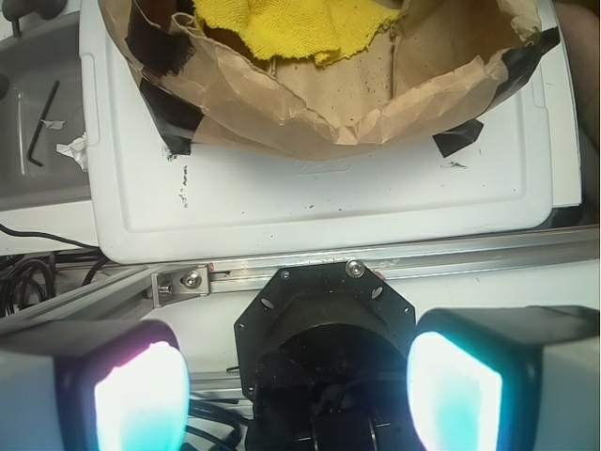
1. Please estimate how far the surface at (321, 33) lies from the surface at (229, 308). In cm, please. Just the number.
25.4
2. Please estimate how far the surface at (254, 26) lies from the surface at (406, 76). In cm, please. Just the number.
13.2
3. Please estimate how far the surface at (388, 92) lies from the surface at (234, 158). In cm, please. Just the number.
14.4
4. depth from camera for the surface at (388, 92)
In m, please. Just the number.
0.257
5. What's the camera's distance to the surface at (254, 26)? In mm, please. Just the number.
248
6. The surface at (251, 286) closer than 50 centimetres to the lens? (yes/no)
yes
